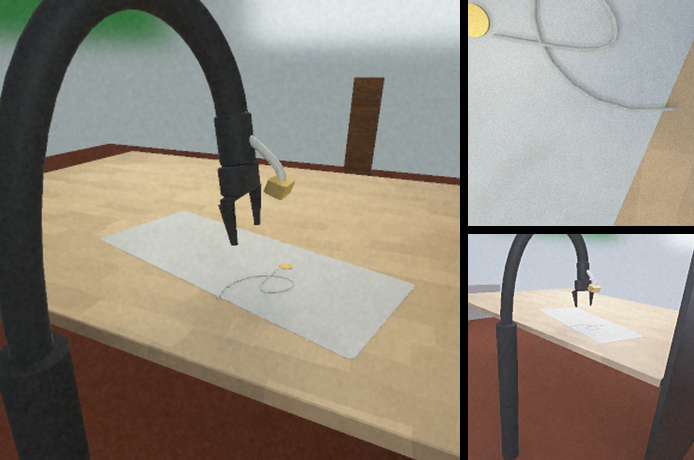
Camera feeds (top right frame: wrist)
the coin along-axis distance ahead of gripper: 99 millimetres
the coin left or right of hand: left
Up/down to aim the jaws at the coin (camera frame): up
